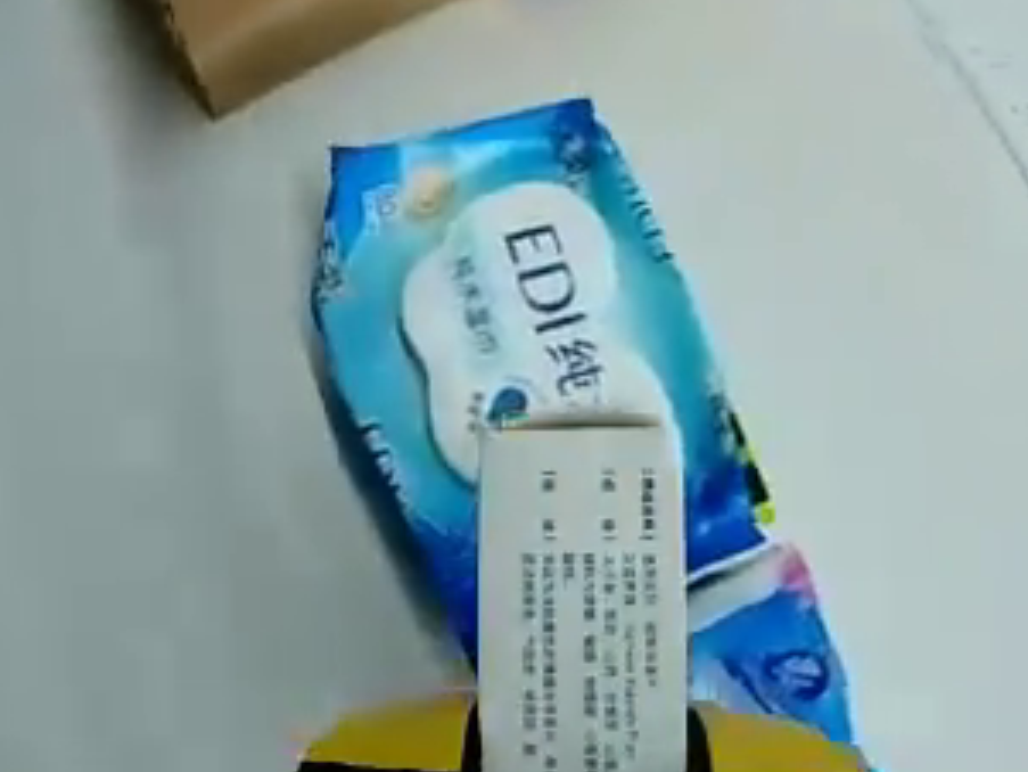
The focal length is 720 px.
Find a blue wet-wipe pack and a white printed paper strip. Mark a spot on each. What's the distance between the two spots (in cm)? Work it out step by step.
Blue wet-wipe pack: pixel (500, 285), depth ≈ 22.8 cm
White printed paper strip: pixel (582, 507), depth ≈ 9.4 cm
Gap across the image ≈ 5.2 cm
Depth gap = 22.8 - 9.4 = 13.4 cm
Distance = sqrt(gap across the image^2 + depth gap^2) = sqrt(5.2^2 + 13.4^2) = 14.4 cm
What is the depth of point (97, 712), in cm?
19.5
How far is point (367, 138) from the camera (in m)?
0.28
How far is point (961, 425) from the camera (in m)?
0.28
